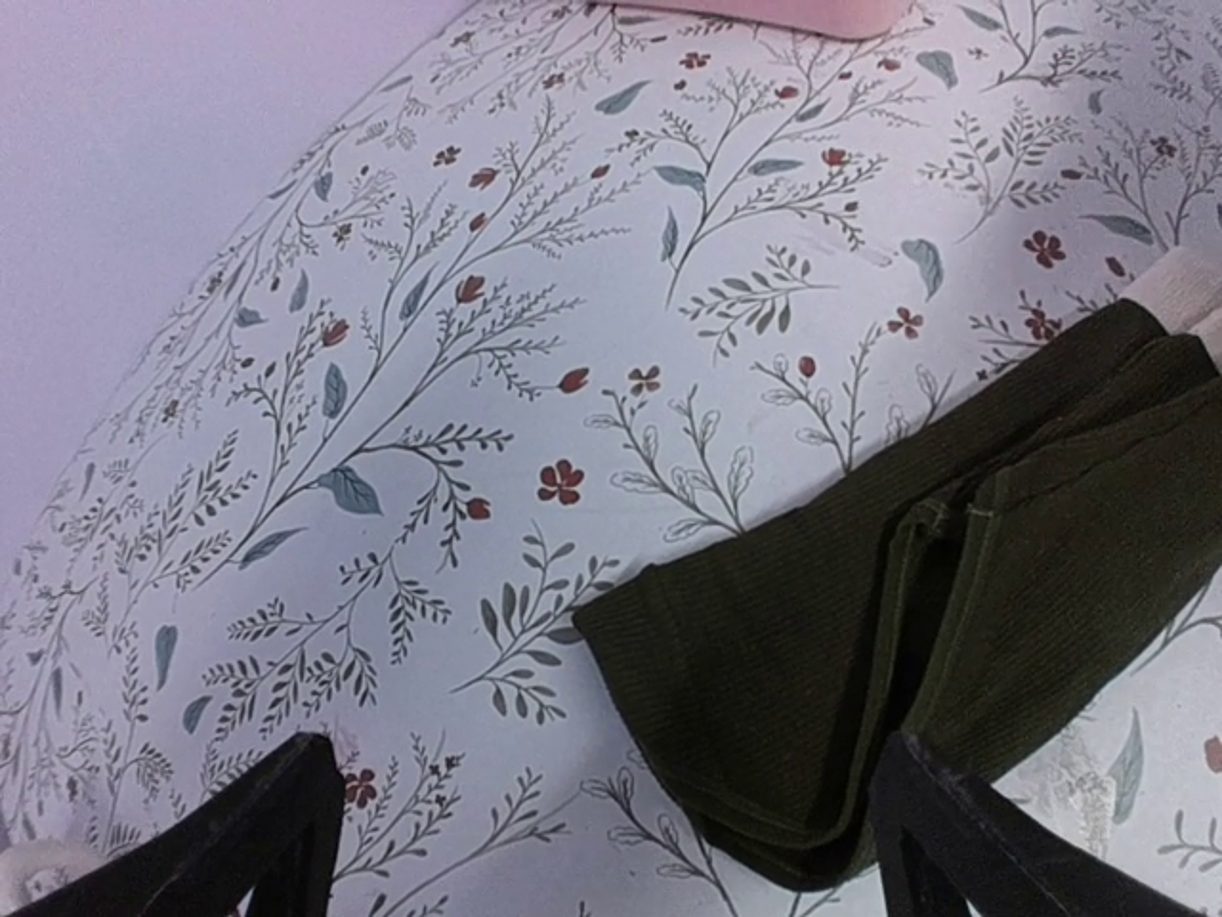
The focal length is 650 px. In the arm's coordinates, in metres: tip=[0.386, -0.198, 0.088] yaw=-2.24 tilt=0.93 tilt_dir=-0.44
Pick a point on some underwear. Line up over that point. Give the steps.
Underwear: pixel (860, 631)
Going straight down, the gripper lands at: (695, 762)
Error right in the picture ~ 0.047 m
Error up in the picture ~ 0.032 m
Picture right, in the arm's axes = (cos(yaw), sin(yaw)) = (cos(-2.24), sin(-2.24)) = (-0.620, -0.784)
Picture up, in the arm's axes = (-sin(yaw), cos(yaw)) = (0.784, -0.620)
Move = error right * picture right + error up * picture up = 0.047 * (-0.620, -0.784) + 0.032 * (0.784, -0.620) = (-0.004, -0.057) m
Goal = tip + move = (0.386, -0.198) + (-0.004, -0.057) = (0.382, -0.255) m
Distance to move = sqrt((-0.004)**2 + (-0.057)**2) = 0.057 m
Lined up already (within 0.02 m)? 0.057 >= 0.02, so no
